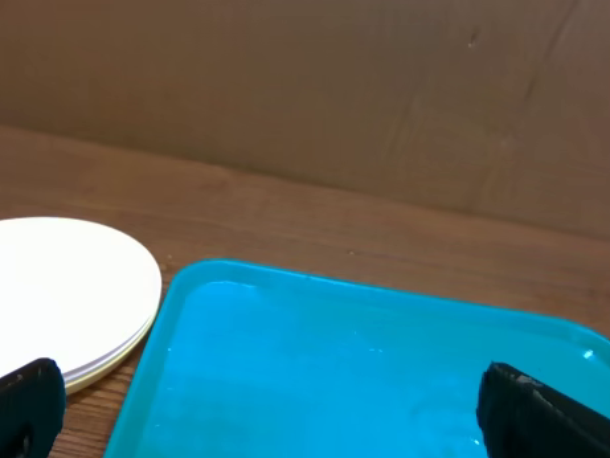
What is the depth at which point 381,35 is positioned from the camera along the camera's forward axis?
1.740ft

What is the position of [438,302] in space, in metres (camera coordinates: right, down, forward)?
(0.124, 0.069, 0.413)

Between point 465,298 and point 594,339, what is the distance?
115 millimetres

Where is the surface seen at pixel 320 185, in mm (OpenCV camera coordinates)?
(22, -62, 626)

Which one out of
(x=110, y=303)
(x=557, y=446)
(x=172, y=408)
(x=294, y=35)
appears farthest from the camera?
(x=294, y=35)

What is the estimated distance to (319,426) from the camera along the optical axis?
27.5 centimetres

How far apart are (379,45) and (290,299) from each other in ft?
1.128

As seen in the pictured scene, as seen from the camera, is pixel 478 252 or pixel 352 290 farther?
pixel 478 252

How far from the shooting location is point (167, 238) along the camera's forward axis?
1.402 feet

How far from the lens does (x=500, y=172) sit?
2.076ft

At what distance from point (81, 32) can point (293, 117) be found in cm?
29.4

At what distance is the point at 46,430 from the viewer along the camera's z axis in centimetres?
8.4

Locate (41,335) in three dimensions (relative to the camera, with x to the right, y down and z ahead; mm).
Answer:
(-181, 74, 281)

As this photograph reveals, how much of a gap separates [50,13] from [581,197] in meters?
0.773

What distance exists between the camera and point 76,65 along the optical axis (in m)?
0.550

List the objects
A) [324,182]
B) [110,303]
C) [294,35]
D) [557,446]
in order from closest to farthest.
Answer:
[557,446] → [110,303] → [294,35] → [324,182]

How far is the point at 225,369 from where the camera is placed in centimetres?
29.7

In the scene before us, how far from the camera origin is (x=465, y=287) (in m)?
0.468

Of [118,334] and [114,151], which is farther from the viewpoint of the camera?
[114,151]

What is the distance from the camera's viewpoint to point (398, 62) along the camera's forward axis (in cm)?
54.9

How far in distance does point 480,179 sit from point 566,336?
0.279 meters

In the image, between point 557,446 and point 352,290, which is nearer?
point 557,446

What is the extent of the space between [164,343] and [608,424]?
278mm
